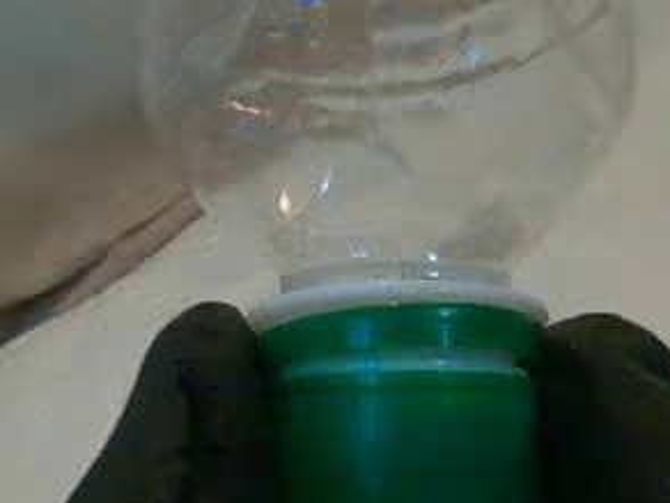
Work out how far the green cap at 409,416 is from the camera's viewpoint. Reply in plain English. I'd estimate 3.2 inches.
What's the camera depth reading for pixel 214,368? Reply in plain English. It's about 3.3 inches away.
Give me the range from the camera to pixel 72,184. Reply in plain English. That's 20.3 inches.
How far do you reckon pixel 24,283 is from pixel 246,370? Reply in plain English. Somewhere around 16.7 inches.
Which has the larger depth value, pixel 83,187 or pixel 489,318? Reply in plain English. Pixel 83,187 is the more distant one.
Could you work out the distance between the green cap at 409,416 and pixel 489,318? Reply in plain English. 0.5 inches or so.
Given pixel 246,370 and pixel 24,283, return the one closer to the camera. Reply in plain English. Pixel 246,370.
